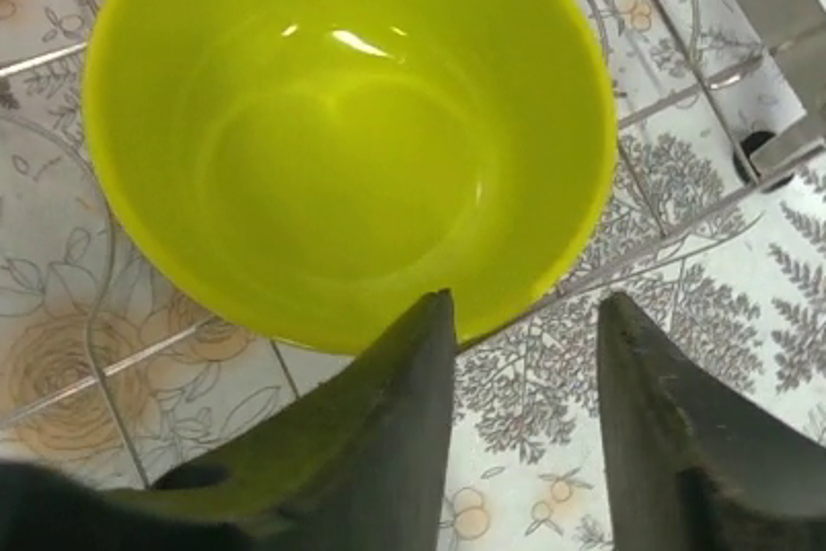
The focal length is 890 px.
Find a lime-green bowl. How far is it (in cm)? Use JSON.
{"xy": [354, 109], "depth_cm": 22.8}
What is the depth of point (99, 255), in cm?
26.1
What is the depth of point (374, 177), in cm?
22.5
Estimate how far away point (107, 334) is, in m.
0.255
